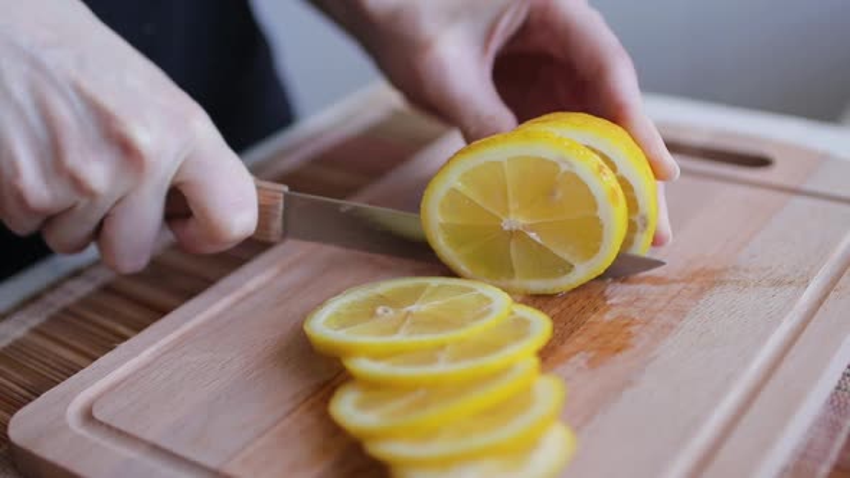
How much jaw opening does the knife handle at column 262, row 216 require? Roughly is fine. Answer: 2 cm.
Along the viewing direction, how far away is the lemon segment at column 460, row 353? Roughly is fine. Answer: 43 cm.
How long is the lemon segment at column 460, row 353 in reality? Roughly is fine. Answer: 6 cm.
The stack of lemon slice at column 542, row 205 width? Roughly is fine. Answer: 5 cm.
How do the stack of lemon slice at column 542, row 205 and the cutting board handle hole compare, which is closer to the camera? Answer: The stack of lemon slice.
